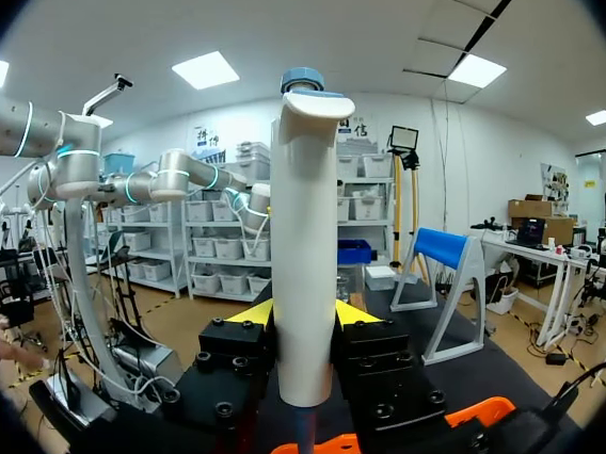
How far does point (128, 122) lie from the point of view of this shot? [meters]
2.61

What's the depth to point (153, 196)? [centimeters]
67

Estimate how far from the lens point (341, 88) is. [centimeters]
249

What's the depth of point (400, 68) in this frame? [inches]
74

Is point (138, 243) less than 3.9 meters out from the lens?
yes

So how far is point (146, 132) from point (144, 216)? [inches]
63

